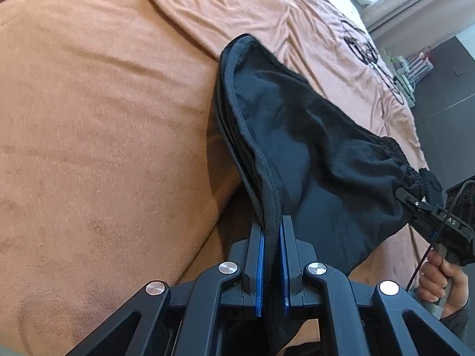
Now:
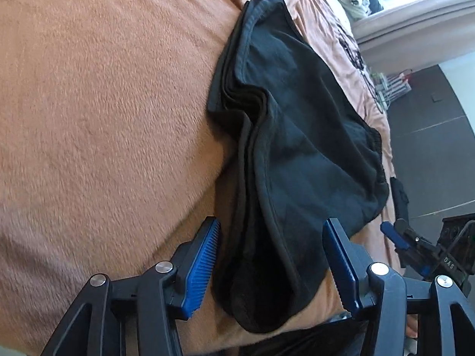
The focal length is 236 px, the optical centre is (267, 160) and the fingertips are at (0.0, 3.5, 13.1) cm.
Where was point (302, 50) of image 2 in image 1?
[286, 83]
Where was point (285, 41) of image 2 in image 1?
[268, 78]
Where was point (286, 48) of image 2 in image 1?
[270, 85]
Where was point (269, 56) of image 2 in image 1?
[254, 100]
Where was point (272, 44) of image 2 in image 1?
[255, 86]
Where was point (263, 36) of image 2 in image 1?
[245, 80]
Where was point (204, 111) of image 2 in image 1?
[188, 191]
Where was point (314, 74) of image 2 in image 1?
[300, 105]
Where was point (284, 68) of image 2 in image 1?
[268, 110]
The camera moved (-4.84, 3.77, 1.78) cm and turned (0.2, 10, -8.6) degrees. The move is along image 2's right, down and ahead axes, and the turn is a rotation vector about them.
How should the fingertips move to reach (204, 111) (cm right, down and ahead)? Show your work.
In image 1: (188, 191)
Lens distortion: small
Without the rotation = (188, 191) rotated by (-0.2, -10, 8.6) degrees = (135, 178)
Disparity in x = 135 - 204 = -69 px
Pixels from centre = 135 - 267 = -132 px
Depth = (focal length × move right - pixels from centre × move ahead) / disparity = (236 × (-4.84) - (-132) × 1.78) / (-69) = (-1142.24 - (-234.96)) / (-69) = -907.28 / (-69) = 13.1 cm
Right of the camera ≈ -3.7 cm
Down from the camera ≈ -2.8 cm
From the fingertips = (right, down, depth) - fingertips = (-3.7, -2.8, 13.1) - (0.0, 3.5, 13.1) = (-3.7, -6.3, 0.0) cm
Between the fingers? no
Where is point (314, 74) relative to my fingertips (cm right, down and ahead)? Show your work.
In image 1: (300, 105)
Lens distortion: small
Without the rotation = (300, 105) rotated by (-0.2, -10, 8.6) degrees = (266, 109)
Disparity in x = 266 - 314 = -48 px
Pixels from centre = 266 - 267 = -1 px
Depth = (focal length × move right - pixels from centre × move ahead) / disparity = (236 × (-4.84) - (-1) × 1.78) / (-48) = (-1142.24 - (-1.78)) / (-48) = -1140.46 / (-48) = 23.8 cm
Right of the camera ≈ 5.0 cm
Down from the camera ≈ -9.3 cm
From the fingertips = (right, down, depth) - fingertips = (5.0, -9.3, 23.8) - (0.0, 3.5, 13.1) = (5.0, -12.8, 10.7) cm
Between the fingers? no
